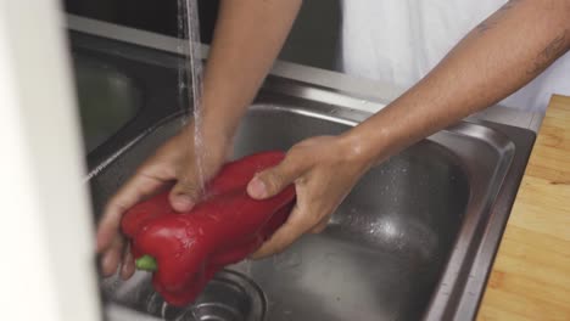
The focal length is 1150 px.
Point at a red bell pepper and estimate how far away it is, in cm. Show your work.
Location: (205, 230)
Edges: (138, 268), (292, 186)
Span in the image = sqrt((292 - 138)^2 + (268 - 186)^2) = 174 px
Actual span ≈ 15.5 cm
Depth = focal length * actual span / span in the image = 1150 * 15.5 / 174 = 102.4 cm
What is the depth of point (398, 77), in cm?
129.9
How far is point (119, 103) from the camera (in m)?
1.227
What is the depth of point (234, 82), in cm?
111.8
